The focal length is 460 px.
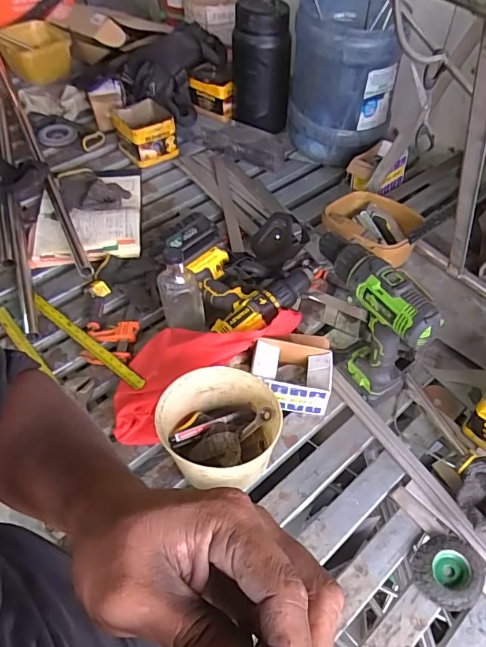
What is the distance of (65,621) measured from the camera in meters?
0.325

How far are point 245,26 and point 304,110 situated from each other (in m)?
0.203

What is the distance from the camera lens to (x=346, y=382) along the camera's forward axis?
0.748 meters

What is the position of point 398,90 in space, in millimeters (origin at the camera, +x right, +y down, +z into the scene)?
(389, -551, 1190)

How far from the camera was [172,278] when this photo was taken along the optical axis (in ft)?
2.603

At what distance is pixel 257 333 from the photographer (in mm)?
740

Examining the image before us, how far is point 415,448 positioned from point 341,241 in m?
0.342

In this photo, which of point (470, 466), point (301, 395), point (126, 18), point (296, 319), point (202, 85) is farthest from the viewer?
point (126, 18)

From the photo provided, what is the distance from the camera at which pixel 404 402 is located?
0.749m

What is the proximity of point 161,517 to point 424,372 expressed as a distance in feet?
2.248

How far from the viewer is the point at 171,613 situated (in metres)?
0.185

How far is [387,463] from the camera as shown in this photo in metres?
0.672

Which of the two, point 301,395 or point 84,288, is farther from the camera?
point 84,288

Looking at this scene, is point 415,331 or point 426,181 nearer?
point 415,331

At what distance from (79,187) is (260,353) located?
2.065 feet

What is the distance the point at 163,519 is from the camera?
202 mm

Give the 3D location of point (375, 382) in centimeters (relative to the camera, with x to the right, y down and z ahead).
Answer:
(21.6, 10.0, 71.2)

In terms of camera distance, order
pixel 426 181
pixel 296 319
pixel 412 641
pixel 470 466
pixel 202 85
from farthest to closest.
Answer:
1. pixel 202 85
2. pixel 426 181
3. pixel 296 319
4. pixel 470 466
5. pixel 412 641

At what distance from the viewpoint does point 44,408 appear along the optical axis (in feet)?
1.159

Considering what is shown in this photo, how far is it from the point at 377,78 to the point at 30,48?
969 mm

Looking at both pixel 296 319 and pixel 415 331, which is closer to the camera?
pixel 415 331

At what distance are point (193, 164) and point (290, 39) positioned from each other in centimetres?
34.0

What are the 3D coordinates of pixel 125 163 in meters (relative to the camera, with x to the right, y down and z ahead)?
(-0.273, -0.368, 1.226)
